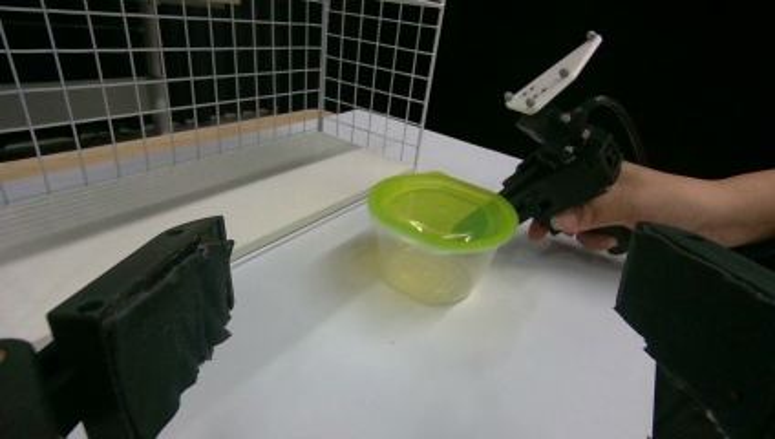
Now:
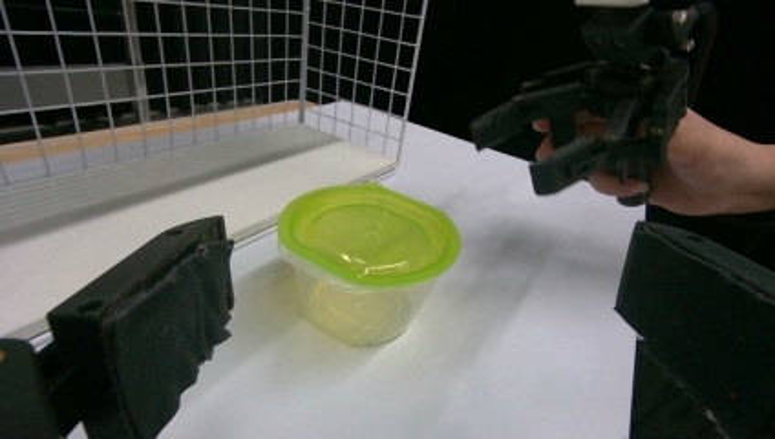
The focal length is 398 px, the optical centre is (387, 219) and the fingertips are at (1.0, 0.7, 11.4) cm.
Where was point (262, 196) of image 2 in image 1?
[284, 202]
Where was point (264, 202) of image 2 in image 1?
[287, 207]
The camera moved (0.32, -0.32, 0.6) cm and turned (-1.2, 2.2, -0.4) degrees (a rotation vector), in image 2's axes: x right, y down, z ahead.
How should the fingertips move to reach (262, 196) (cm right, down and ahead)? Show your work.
Match in image 1: (284, 202)
Lens distortion: small
With the camera's turn undone = (284, 202) rotated by (1.2, -2.2, 0.4) degrees = (268, 193)
Parallax in x = 268 - 262 = 6 px, too small to triangulate
Depth: about 34.2 cm
Right of the camera = (x - centre x) * depth / focal length = (262 - 387) * 34.2 / 398 = -10.7 cm
Down from the camera = (y - centre y) * depth / focal length = (196 - 219) * 34.2 / 398 = -2.0 cm
From the fingertips = (right, down, depth) - fingertips = (-10.7, -2.0, 34.2) - (1.0, 0.7, 11.4) = (-11.7, -2.7, 22.8) cm
Between the fingers? no
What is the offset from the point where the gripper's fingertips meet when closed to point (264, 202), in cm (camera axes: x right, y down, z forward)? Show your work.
Match in image 1: (287, 207)
Lens distortion: small
With the camera's turn undone = (287, 207) rotated by (1.2, -2.2, 0.4) degrees = (271, 198)
Parallax in x = 271 - 264 = 7 px, too small to triangulate
Depth: about 33.5 cm
Right of the camera = (x - centre x) * depth / focal length = (264 - 387) * 33.5 / 398 = -10.4 cm
Down from the camera = (y - centre y) * depth / focal length = (202 - 219) * 33.5 / 398 = -1.4 cm
From the fingertips = (right, down, depth) - fingertips = (-10.4, -1.4, 33.5) - (1.0, 0.7, 11.4) = (-11.4, -2.1, 22.1) cm
Between the fingers? no
